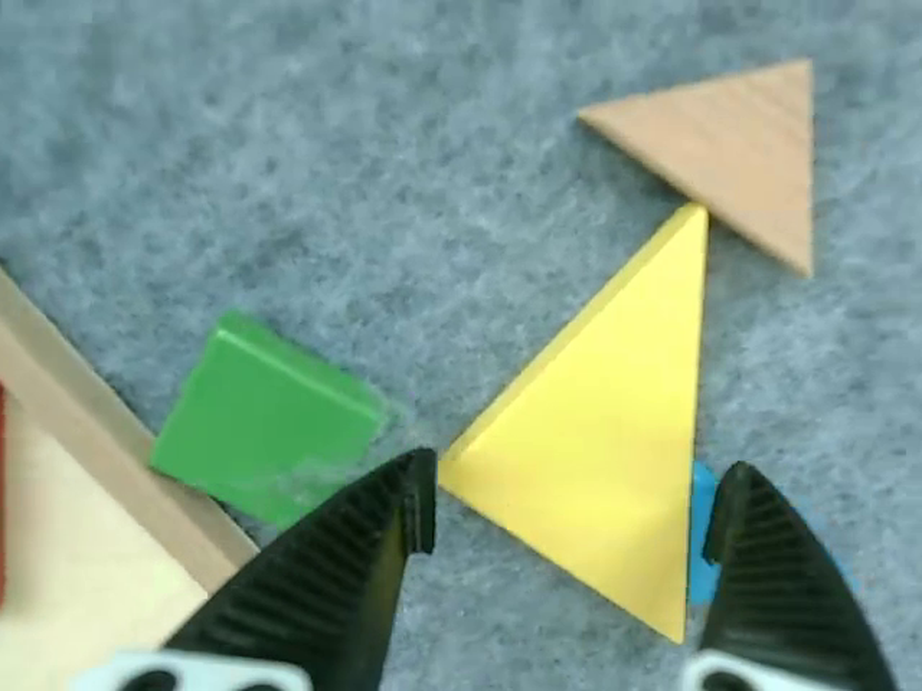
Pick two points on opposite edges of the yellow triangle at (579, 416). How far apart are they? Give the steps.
Physical span ≈ 3.7 cm
Endpoints: (485, 411), (693, 423)
Apparent span = √((693 - 485)² + (423 - 411)²) = 208 px
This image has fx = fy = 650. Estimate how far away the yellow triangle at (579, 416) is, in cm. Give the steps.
Depth = focal length × physical span / apparent span = 650 × 3.7 / 208 = 11.6 cm
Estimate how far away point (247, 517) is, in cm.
14.0
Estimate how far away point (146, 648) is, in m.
0.153
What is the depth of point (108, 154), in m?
0.110
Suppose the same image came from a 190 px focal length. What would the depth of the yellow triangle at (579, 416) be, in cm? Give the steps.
Depth = focal length × physical span / apparent span = 190 × 3.7 / 208 = 3.4 cm
